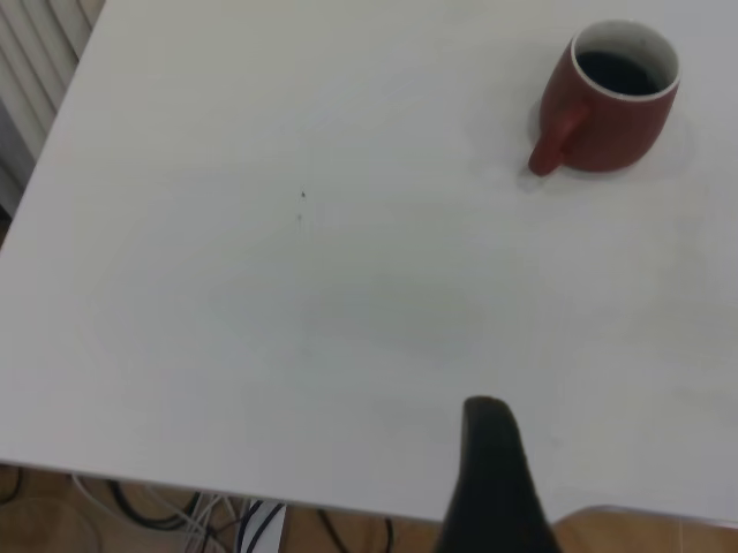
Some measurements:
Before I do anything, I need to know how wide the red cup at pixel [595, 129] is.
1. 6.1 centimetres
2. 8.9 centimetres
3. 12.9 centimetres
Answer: 2
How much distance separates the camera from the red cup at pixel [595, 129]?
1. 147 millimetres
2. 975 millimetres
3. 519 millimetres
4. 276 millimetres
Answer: 3
